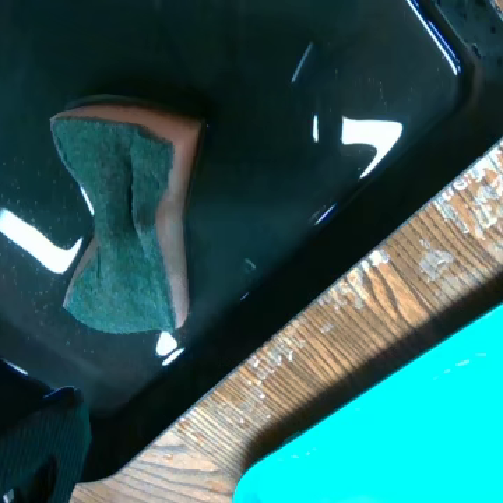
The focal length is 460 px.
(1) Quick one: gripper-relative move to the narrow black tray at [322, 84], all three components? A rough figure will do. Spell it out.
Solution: right one centimetre, then up five centimetres, then forward thirteen centimetres
